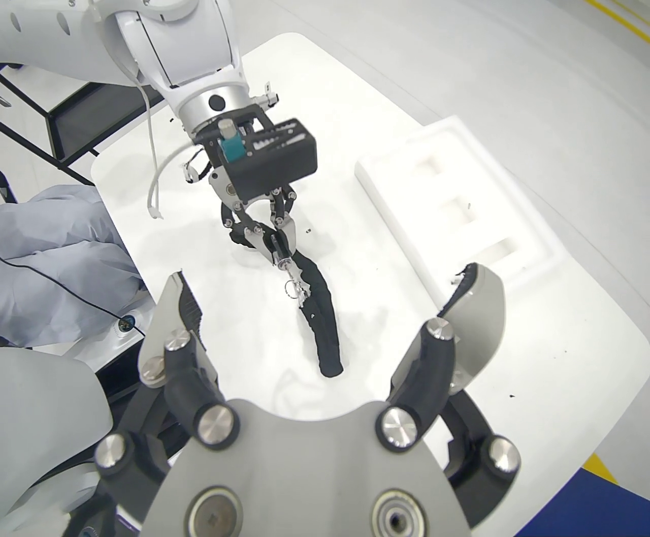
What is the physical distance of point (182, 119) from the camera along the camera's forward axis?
0.23m

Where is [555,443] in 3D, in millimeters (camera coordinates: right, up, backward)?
(346, -270, -310)

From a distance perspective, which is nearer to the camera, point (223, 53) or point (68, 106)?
point (223, 53)

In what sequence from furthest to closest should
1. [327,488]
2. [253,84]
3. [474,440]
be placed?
[253,84], [474,440], [327,488]

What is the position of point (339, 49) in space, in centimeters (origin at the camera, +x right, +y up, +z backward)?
(11.9, 118.3, -130.9)

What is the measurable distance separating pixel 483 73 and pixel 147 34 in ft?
5.49

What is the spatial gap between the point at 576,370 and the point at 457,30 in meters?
1.84

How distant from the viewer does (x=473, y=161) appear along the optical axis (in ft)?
1.32

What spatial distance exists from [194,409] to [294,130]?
0.569 feet

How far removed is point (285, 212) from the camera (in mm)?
284

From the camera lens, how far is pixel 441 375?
0.07 m

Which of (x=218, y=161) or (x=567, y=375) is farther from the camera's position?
(x=567, y=375)

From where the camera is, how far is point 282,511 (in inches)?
1.73

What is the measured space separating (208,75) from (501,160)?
52.49 inches

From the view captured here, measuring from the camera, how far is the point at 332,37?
52.52 inches

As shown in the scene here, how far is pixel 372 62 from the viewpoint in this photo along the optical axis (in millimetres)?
1268

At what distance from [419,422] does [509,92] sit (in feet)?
5.72

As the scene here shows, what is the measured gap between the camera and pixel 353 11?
1382mm

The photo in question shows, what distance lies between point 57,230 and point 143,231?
324 millimetres

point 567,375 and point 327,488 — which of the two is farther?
point 567,375

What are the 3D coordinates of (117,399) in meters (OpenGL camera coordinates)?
(-0.569, -0.397, -0.642)

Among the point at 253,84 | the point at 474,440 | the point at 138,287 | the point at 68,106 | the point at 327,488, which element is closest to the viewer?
the point at 327,488

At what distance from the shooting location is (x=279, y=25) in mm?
1398
